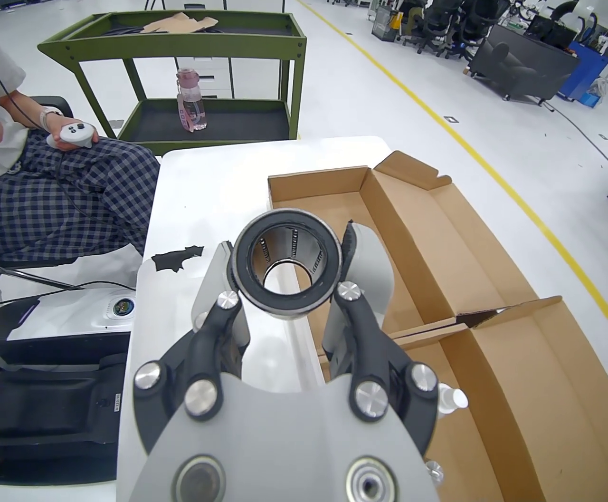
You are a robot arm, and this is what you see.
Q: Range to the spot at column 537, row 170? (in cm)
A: 163 cm
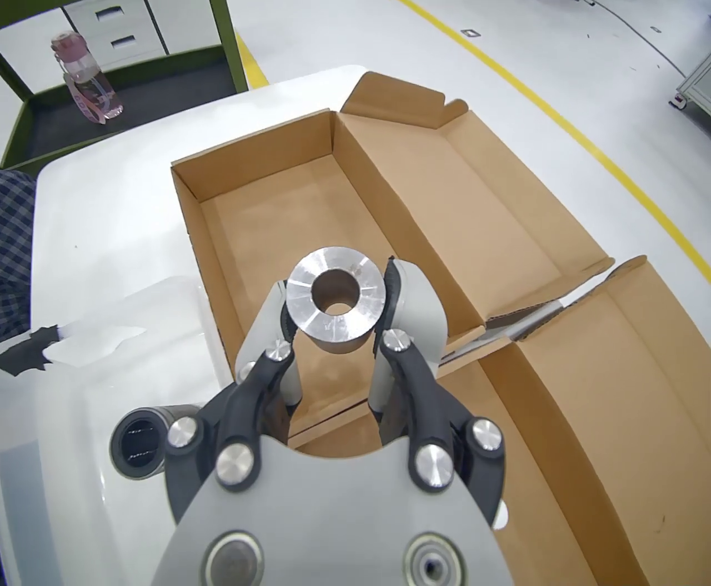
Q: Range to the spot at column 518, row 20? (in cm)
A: 176 cm
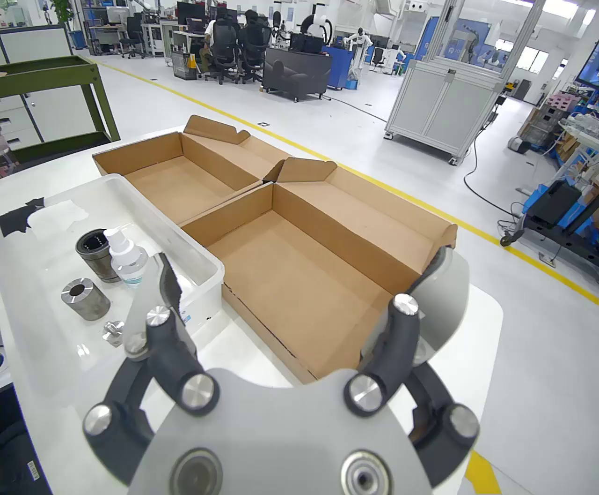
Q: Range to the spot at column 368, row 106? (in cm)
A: 363 cm
